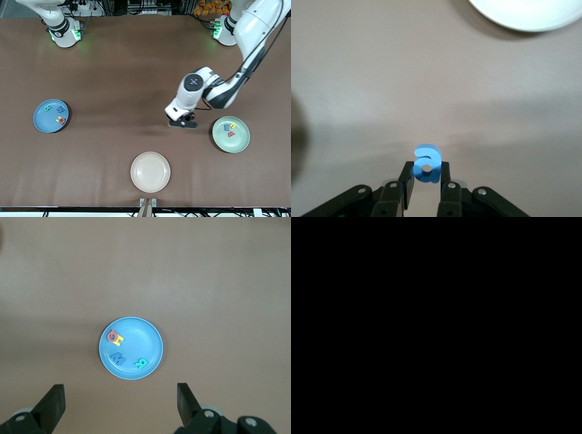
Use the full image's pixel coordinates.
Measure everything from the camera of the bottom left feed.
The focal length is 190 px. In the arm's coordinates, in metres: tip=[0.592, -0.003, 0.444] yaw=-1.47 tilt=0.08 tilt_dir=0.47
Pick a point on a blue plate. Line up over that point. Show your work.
Blue plate: pixel (152, 338)
Where the gripper would land: (133, 329)
Offset right in the image ≈ 0.059 m
Offset up in the image ≈ -0.029 m
Image right, in the arm's axes = (cos(yaw), sin(yaw)) = (cos(-1.47), sin(-1.47)) = (0.101, -0.995)
Image up, in the arm's axes = (-sin(yaw), cos(yaw)) = (0.995, 0.101)
Move = offset right * image right + offset up * image up = 0.059 * (0.101, -0.995) + (-0.029) * (0.995, 0.101) = (-0.023, -0.062) m
New position = tip + move = (0.592, -0.003) + (-0.023, -0.062) = (0.569, -0.065) m
Distance to move = sqrt((-0.023)^2 + (-0.062)^2) = 0.066 m
Lined up before moving (within 0.02 m)? 0.066 >= 0.02, so no
